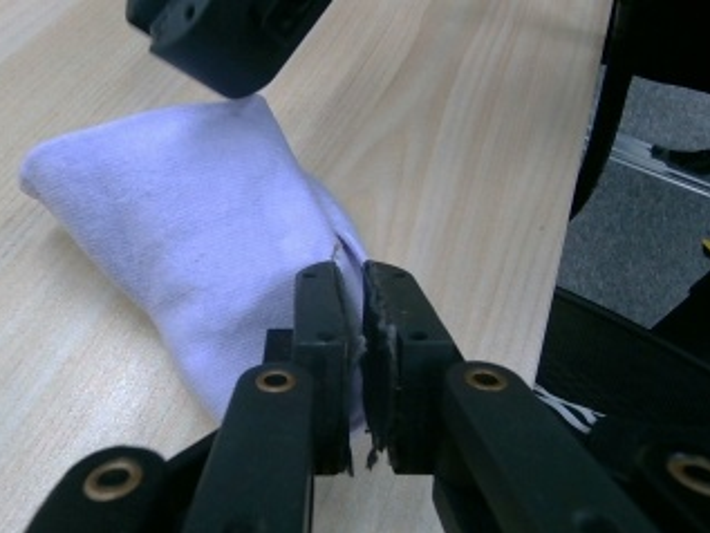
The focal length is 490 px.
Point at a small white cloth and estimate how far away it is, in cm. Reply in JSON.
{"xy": [178, 189], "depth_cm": 10.5}
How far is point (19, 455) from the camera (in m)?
0.107
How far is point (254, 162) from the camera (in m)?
0.109
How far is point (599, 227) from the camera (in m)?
0.997
